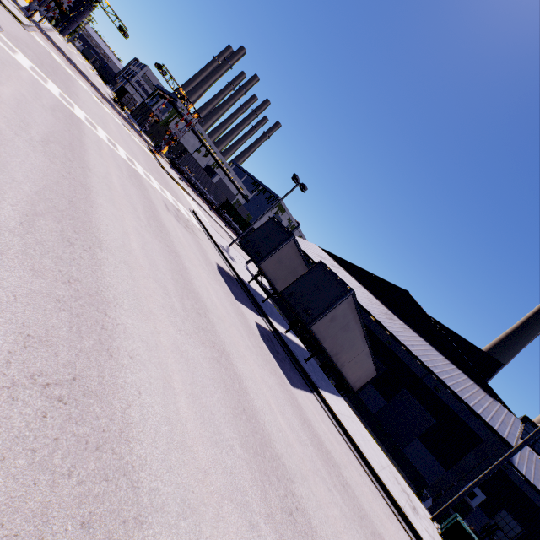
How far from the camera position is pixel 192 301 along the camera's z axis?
26.9 feet

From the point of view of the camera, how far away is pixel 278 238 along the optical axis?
53.2ft

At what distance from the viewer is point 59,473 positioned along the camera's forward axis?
7.73 ft

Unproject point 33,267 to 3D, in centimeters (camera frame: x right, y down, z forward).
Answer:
(-338, -3, 386)

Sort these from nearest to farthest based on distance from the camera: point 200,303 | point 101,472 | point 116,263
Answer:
point 101,472 < point 116,263 < point 200,303

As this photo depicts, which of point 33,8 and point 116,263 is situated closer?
point 116,263

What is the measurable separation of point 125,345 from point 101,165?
9.75 metres

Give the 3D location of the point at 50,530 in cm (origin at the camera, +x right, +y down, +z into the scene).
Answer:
(-167, 198, 205)

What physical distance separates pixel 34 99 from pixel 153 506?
1356 cm

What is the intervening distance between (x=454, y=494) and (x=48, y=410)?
20094 millimetres

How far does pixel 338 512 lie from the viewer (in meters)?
6.08

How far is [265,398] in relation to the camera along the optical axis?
7.38 metres

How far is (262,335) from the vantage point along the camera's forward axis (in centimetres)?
1266

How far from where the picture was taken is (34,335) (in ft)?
10.2

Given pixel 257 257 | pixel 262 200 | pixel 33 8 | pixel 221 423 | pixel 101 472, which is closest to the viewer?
pixel 101 472

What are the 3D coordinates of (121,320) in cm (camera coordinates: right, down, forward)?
(-256, 86, 464)

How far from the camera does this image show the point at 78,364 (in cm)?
331

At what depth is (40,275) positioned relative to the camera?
12.6ft

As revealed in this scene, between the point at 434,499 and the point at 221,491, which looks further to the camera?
the point at 434,499

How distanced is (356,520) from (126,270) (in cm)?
810

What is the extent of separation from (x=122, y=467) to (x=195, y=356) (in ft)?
9.95

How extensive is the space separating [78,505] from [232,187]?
78.9m

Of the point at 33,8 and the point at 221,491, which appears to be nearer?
the point at 221,491
